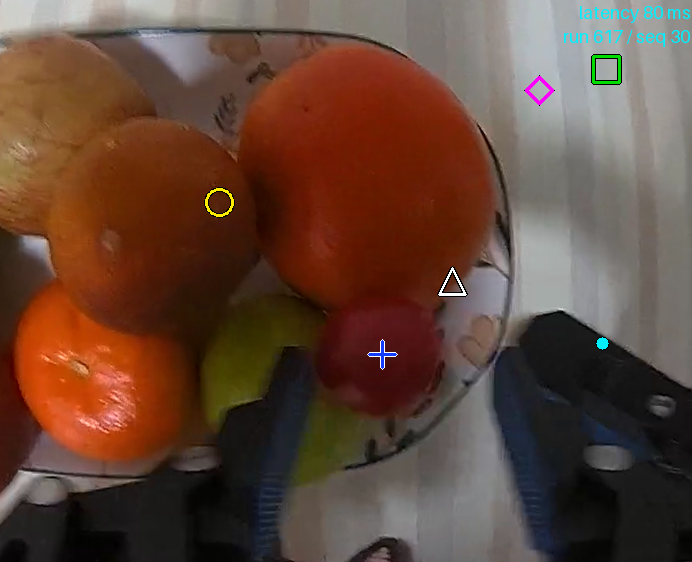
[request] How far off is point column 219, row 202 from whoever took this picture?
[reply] ~11.8 cm
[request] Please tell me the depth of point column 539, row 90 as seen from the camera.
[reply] ~22.2 cm
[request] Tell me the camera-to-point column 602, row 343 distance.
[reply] ~11.7 cm
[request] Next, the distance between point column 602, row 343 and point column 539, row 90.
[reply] ~15.2 cm
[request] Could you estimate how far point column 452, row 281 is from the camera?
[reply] ~14.9 cm
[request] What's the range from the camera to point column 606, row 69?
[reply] ~22.9 cm
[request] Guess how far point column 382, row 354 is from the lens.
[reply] ~11.0 cm
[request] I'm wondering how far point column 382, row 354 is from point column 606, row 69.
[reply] ~21.4 cm
